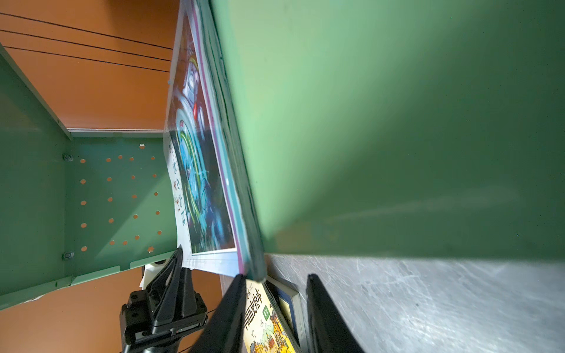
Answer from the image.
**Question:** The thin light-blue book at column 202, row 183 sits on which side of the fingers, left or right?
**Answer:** Left

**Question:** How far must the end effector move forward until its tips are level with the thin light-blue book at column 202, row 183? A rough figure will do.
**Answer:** 8 cm

